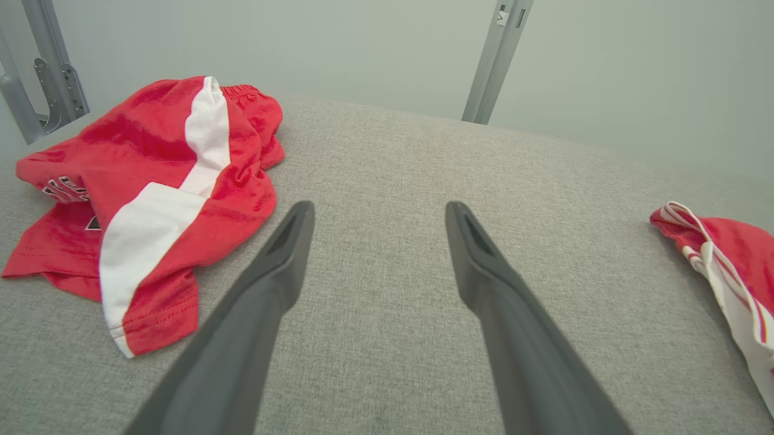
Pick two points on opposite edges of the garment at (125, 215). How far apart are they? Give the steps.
True span: about 17.5 cm
Edge pixels: (76, 293), (214, 79)
Apparent span = sqrt((214 - 76)^2 + (293 - 79)^2) = 255 px
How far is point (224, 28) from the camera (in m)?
0.61
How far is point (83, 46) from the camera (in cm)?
63.8
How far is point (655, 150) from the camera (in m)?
0.76
